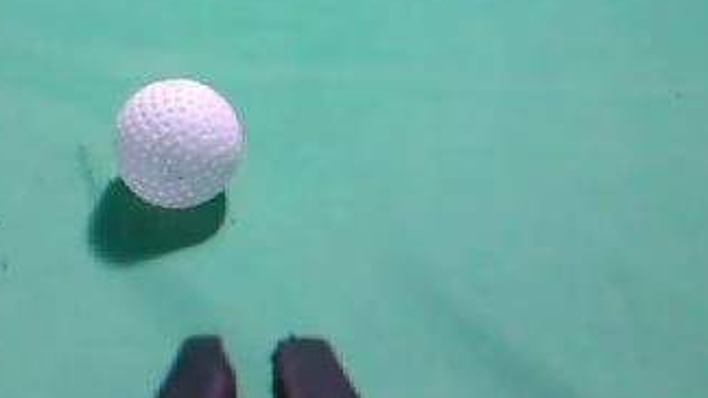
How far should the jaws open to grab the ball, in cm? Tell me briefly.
4.0 cm wide.

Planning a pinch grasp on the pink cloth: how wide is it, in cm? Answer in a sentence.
The camera can't see the pink cloth from here.

